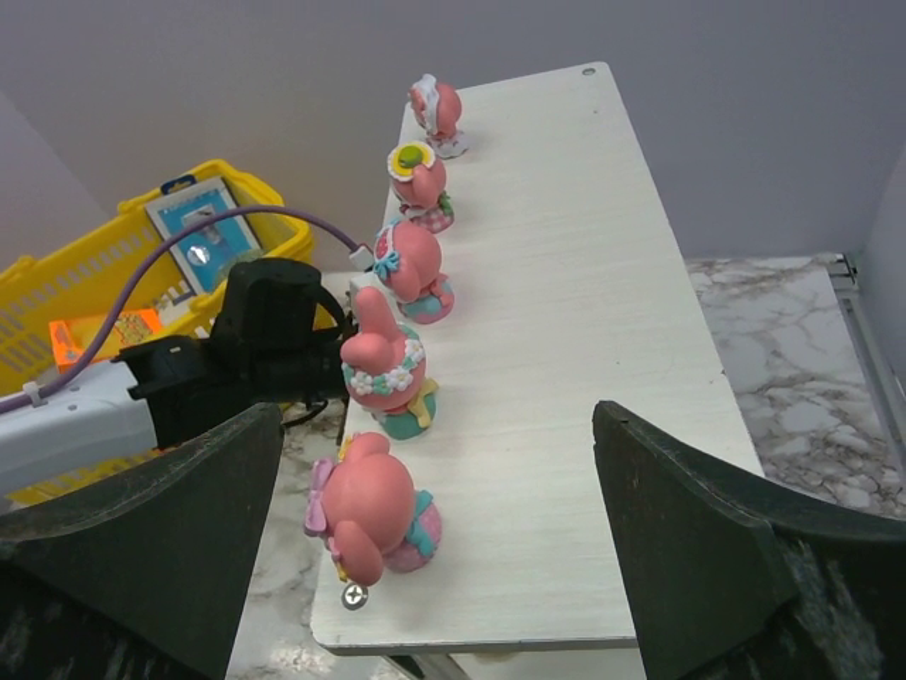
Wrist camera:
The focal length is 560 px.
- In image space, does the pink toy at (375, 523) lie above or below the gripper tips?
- below
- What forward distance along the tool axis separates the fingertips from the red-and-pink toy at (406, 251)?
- 6.2 inches
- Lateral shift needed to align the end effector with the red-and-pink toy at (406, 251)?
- left by 0.8 inches
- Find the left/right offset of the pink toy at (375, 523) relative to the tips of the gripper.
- left by 1.0 inches
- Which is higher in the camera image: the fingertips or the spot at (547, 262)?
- the spot at (547, 262)
